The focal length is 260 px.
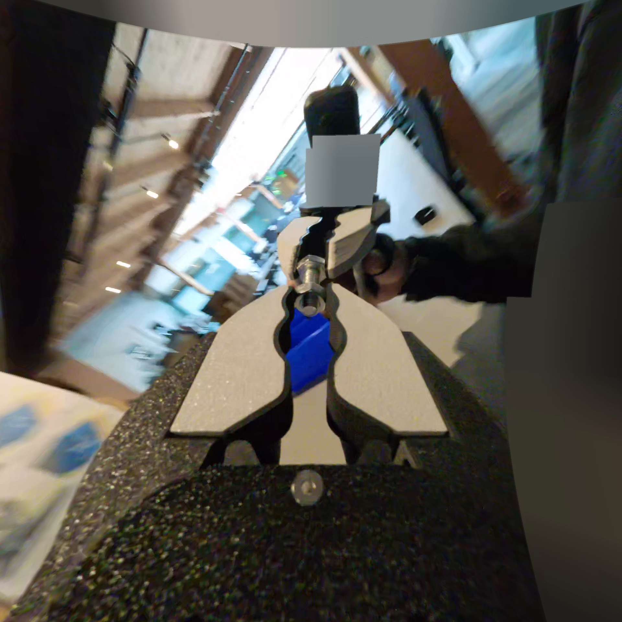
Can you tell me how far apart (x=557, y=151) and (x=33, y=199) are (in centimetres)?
338.7

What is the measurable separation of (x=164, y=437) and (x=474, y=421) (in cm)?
7.7

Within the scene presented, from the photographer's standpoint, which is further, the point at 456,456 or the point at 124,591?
the point at 456,456

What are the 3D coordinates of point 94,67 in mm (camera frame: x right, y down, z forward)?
(-1335, -1496, 1606)

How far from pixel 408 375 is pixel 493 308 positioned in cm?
36.0

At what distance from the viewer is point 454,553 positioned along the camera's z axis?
42 millimetres

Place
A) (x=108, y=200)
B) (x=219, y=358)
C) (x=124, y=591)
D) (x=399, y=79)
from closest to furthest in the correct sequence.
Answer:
1. (x=124, y=591)
2. (x=219, y=358)
3. (x=399, y=79)
4. (x=108, y=200)

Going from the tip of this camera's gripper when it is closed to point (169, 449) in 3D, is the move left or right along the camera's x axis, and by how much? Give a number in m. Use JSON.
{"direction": "left", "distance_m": 0.032}

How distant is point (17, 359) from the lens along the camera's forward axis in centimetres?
374.7

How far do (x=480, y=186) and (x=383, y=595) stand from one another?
6.101 ft

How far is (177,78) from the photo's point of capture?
4.058m

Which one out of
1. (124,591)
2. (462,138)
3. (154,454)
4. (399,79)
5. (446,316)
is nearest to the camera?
(124,591)

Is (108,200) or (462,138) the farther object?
(108,200)

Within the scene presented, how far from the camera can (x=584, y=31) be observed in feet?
0.537

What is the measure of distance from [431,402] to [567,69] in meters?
0.271

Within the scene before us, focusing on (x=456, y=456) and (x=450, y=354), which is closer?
(x=456, y=456)

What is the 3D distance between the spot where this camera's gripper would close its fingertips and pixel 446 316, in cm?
35.2

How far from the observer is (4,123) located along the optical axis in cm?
185.6

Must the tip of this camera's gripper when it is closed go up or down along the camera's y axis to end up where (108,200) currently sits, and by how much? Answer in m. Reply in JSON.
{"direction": "up", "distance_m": 1.911}

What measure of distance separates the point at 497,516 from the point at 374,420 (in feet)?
0.092

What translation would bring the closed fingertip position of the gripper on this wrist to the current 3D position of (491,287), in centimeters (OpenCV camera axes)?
(20.6, -1.7, 15.4)

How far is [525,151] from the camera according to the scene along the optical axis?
6.312 feet

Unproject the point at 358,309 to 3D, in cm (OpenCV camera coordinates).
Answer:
(2.0, 0.0, 10.9)

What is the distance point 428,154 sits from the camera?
94.8cm

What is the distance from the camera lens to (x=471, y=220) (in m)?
0.587

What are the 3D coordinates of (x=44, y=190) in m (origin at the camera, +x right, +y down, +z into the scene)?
(-2.226, -1.011, 2.180)

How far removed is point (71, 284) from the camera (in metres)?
4.797
